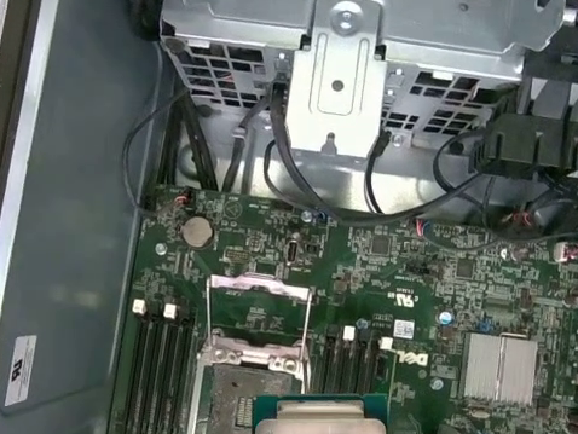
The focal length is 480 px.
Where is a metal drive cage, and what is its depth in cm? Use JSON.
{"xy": [352, 53], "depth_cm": 24.7}
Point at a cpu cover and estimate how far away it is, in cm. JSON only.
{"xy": [259, 284], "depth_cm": 31.6}
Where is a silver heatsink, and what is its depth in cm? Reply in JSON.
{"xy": [500, 368], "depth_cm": 30.6}
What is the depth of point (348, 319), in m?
0.319
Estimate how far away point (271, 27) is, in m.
0.250
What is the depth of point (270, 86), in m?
0.296
